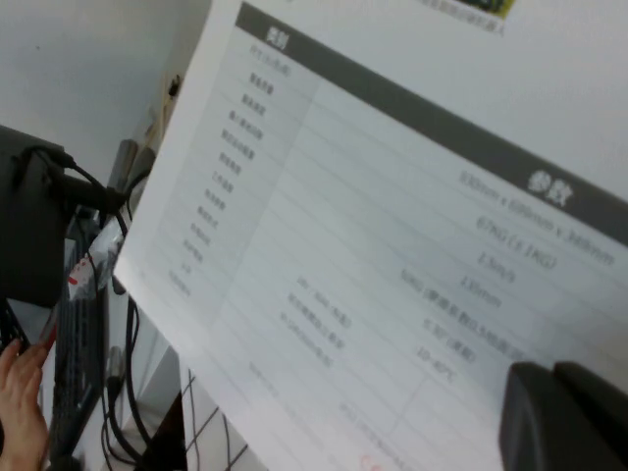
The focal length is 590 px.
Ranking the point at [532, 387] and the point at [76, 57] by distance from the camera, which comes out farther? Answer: The point at [76, 57]
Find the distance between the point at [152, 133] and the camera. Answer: Approximately 86.3 centimetres
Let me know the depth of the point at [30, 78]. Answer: Approximately 120.0 centimetres
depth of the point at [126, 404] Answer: Approximately 58.2 centimetres
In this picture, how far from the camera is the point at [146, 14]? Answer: Approximately 115.0 centimetres
